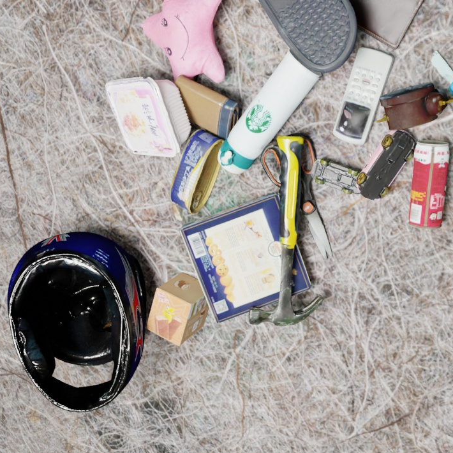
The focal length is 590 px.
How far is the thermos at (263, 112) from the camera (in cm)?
97.3
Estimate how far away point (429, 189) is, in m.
0.892
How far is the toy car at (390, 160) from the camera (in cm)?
93.6
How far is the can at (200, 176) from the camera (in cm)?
104.5
